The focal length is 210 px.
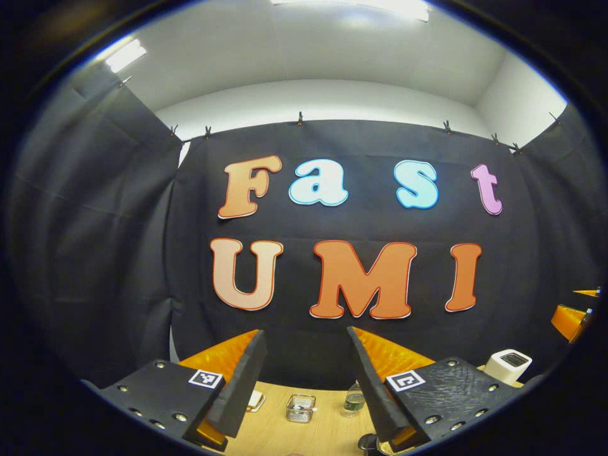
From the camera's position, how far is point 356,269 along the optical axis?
601 millimetres

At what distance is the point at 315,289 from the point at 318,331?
0.549 feet

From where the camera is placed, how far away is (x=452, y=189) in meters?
0.628

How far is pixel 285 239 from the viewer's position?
0.679m

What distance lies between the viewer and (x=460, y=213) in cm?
59.6

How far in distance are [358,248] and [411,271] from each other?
0.651 feet

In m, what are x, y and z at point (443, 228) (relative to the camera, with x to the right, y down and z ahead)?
(0.490, -0.001, 0.592)

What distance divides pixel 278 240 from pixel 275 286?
0.178 metres

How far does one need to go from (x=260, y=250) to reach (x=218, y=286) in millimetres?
233

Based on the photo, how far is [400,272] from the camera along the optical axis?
1.888ft

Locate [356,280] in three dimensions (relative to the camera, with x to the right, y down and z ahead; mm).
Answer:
(161, 185, 592)

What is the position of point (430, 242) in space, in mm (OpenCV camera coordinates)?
(425, 53, 587)

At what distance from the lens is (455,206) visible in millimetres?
609

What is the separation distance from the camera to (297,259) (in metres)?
0.651

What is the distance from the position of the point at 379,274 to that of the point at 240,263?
0.474 m

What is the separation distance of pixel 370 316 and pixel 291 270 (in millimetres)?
313

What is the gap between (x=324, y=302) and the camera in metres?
0.593

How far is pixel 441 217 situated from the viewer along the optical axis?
606 mm
